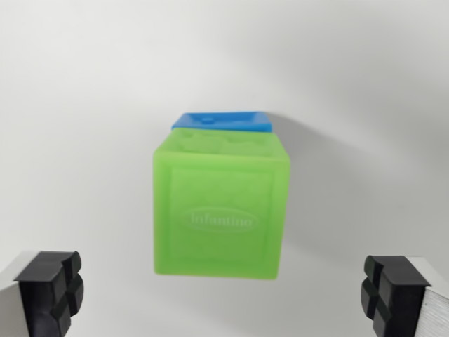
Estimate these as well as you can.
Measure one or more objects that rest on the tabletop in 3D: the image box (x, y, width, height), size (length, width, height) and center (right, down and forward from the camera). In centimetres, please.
1. green toy block: [154, 128, 136, 151], [5.4, 5.1, 10.7], [-0.1, 0.4, 19.3] cm

